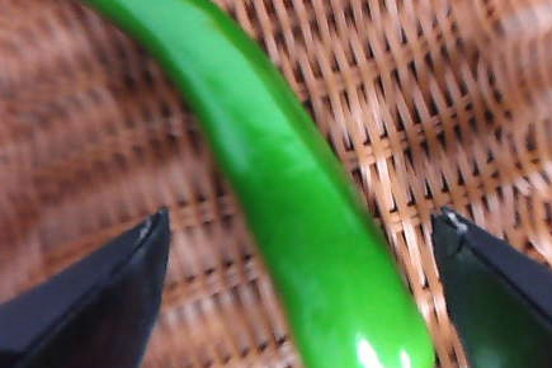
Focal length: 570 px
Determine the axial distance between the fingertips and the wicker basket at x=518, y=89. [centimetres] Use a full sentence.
The approach-axis offset between the TCP and the wicker basket at x=518, y=89 is 4 centimetres.
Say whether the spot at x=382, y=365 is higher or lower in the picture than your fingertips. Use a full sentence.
The spot at x=382, y=365 is lower in the picture.
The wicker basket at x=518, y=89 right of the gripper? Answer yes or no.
Yes.
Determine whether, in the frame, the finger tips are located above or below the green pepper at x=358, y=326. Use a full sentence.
In the frame, the finger tips are above the green pepper at x=358, y=326.
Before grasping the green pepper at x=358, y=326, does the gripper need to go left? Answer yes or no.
No.
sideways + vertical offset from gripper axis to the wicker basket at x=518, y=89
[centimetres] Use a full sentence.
To line the gripper up with the wicker basket at x=518, y=89 in its own frame, it should move 6 centimetres to the right and 2 centimetres up.
